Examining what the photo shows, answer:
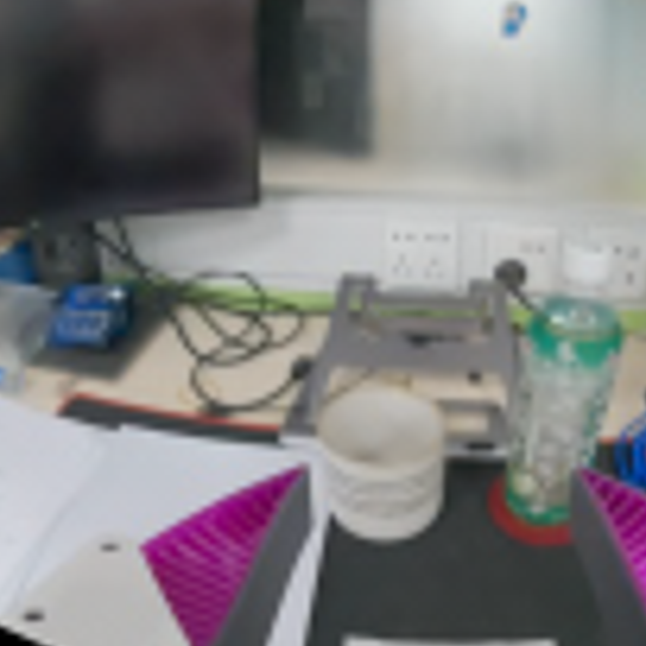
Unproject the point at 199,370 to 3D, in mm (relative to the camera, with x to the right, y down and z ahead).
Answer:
(-137, 53, 599)

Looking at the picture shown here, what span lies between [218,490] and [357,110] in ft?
1.39

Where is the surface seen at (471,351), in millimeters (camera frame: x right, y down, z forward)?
(139, 28, 512)

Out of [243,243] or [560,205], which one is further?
[243,243]

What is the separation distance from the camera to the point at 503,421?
0.47m

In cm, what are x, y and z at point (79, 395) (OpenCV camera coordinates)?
(-26.7, 8.3, 55.5)

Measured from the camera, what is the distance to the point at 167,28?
0.50 m

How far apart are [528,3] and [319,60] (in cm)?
24.0

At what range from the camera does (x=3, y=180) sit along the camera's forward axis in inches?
22.19

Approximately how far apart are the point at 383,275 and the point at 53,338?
1.363 feet

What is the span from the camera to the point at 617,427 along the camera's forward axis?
0.46m

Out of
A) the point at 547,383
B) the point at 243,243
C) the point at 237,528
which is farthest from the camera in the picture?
the point at 243,243

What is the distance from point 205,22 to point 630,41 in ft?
1.49

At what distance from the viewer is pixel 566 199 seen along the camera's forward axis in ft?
1.91

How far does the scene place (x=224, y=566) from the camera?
0.11 m

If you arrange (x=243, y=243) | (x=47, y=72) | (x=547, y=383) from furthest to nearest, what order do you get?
(x=243, y=243) > (x=47, y=72) > (x=547, y=383)

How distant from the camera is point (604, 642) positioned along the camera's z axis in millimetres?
273

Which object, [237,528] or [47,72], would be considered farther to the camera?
[47,72]

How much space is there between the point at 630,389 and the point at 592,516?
456mm

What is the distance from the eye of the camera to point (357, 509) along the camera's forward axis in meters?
0.36

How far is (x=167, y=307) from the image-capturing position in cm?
70.0

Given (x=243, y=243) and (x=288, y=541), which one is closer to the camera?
(x=288, y=541)

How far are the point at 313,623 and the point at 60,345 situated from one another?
0.47 meters
